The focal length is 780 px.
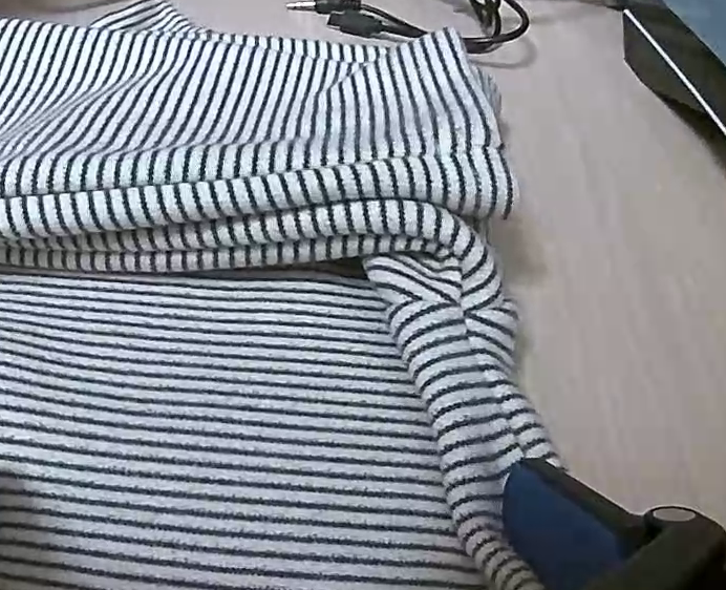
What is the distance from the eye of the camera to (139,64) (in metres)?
0.21

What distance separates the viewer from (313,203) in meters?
0.17

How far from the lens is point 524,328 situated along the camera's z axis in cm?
20.4

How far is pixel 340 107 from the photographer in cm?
19.3

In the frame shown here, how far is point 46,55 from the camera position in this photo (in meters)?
0.21

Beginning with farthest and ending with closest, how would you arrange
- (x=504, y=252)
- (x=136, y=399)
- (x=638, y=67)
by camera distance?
(x=638, y=67) → (x=504, y=252) → (x=136, y=399)

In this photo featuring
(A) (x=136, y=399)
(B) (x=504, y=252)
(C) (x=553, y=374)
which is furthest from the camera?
(B) (x=504, y=252)

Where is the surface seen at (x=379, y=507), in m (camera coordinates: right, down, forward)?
(0.004, 0.040, 0.146)

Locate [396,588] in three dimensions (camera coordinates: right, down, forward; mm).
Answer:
(7, 53, 135)

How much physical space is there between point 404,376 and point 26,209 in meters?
0.09

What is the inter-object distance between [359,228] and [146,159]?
52mm

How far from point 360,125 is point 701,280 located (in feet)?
0.40

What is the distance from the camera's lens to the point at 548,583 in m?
0.11

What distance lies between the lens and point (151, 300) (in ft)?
0.58

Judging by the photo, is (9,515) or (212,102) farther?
(212,102)

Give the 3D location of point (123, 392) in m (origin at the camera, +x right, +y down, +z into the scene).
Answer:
(-0.049, 0.020, 0.157)

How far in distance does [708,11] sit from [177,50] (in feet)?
0.69

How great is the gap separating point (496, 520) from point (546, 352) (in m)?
0.07

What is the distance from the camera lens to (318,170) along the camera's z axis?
6.77 inches

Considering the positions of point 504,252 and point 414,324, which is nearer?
point 414,324

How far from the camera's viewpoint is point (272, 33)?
1.064 feet
